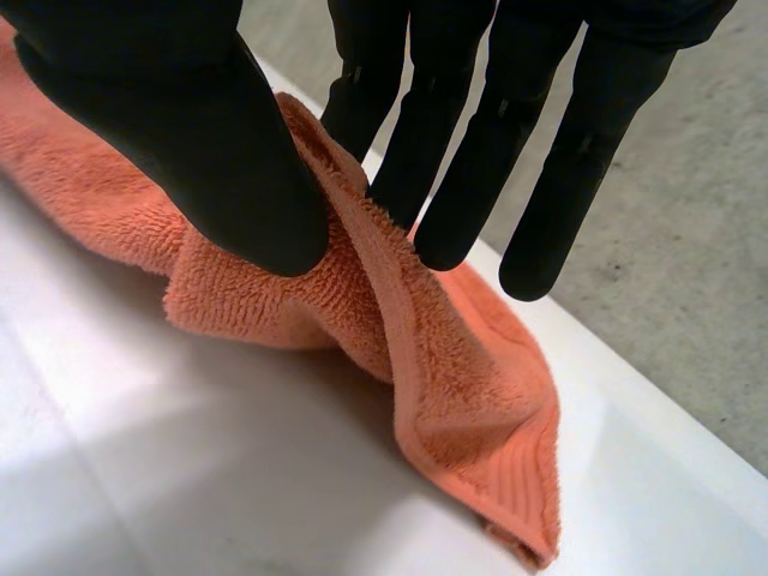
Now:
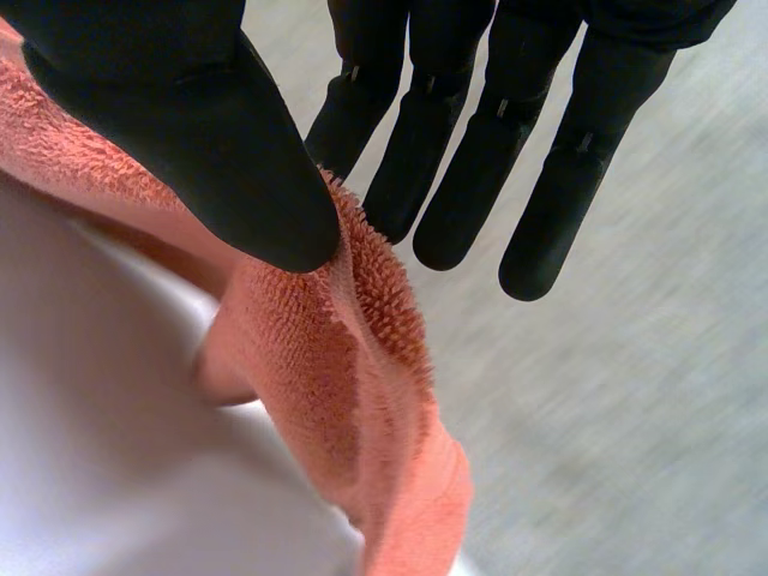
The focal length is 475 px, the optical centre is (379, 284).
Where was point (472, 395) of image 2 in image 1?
[700, 257]
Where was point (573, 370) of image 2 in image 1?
out of view
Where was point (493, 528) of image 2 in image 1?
[733, 392]
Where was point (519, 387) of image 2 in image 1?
[762, 241]
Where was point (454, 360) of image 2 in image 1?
[675, 222]
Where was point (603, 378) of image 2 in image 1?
out of view
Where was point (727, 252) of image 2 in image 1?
out of view
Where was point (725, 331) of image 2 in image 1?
out of view
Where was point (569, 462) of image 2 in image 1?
out of view
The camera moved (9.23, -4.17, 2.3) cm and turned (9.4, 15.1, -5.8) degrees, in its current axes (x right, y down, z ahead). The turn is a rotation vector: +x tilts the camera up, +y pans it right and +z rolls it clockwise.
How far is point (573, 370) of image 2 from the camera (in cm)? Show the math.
Match in image 1: out of view, so can't triangulate
Depth by eye ≈ 51.9 cm
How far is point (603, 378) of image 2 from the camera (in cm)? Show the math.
Match in image 1: out of view, so can't triangulate
Depth by eye ≈ 50.9 cm
